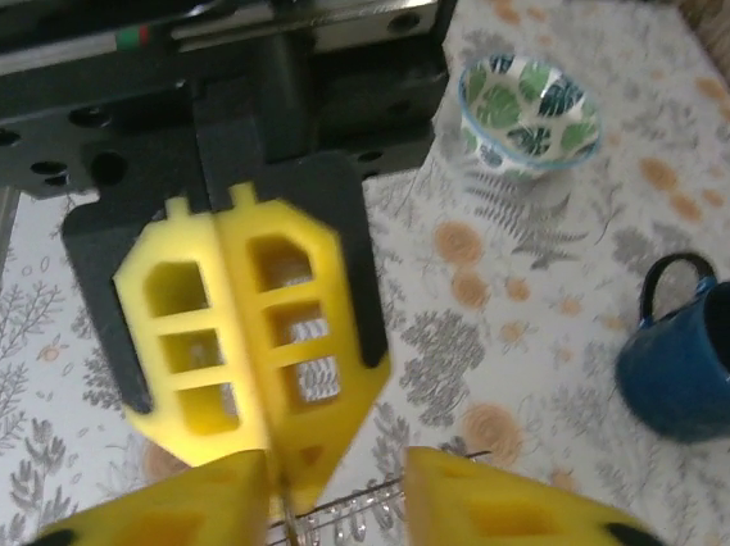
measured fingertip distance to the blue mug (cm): 29
